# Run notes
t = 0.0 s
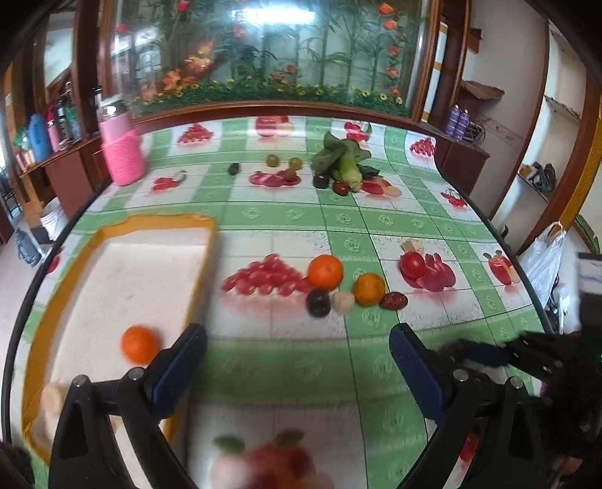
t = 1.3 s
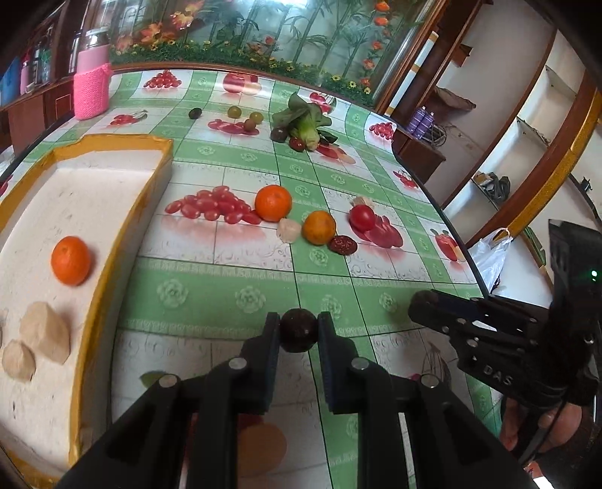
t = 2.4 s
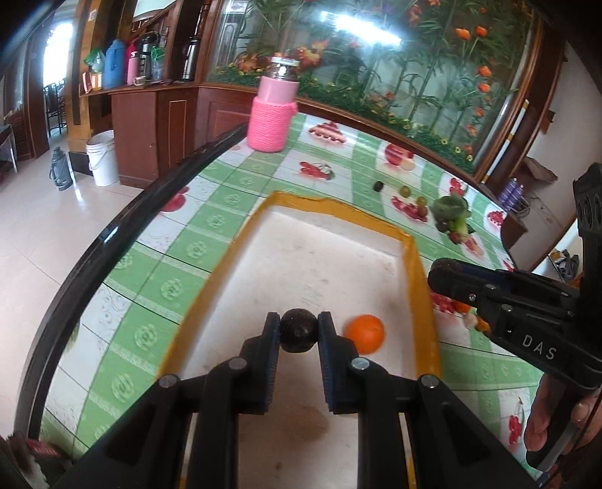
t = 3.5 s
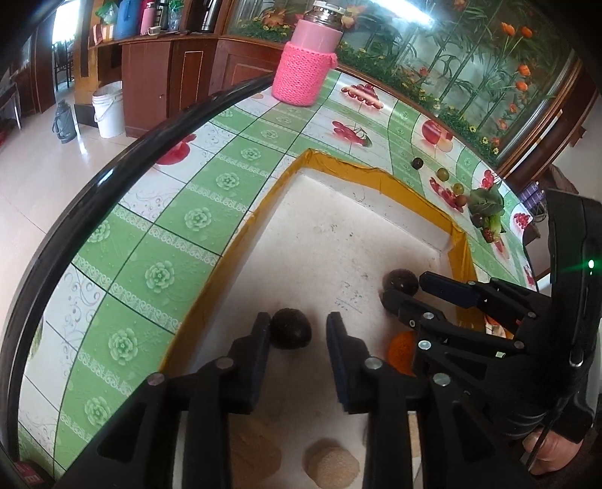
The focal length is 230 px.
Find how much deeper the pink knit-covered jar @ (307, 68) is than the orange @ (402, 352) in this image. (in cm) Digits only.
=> 11.4
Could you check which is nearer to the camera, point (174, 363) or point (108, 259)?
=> point (174, 363)
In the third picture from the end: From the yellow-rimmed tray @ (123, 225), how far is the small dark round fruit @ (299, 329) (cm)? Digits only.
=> 11.5
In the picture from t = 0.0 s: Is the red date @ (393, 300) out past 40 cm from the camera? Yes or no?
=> No
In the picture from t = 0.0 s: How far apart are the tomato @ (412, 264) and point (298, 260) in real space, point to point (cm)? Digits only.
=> 12.8
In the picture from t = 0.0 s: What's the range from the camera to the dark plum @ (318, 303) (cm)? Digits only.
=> 19.4
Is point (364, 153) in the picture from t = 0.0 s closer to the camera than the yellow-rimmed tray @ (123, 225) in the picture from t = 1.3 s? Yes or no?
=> No
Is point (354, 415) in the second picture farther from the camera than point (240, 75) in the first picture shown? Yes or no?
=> No
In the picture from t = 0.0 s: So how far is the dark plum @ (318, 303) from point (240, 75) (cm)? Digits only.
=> 125.0
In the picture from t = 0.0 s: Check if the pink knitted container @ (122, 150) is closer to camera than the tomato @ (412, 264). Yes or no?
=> No
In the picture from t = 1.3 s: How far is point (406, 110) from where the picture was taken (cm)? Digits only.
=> 118.7
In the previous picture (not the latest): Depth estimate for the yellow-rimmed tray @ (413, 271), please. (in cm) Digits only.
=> 23.7
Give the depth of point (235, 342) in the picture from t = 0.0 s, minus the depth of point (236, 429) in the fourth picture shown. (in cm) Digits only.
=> 8.7
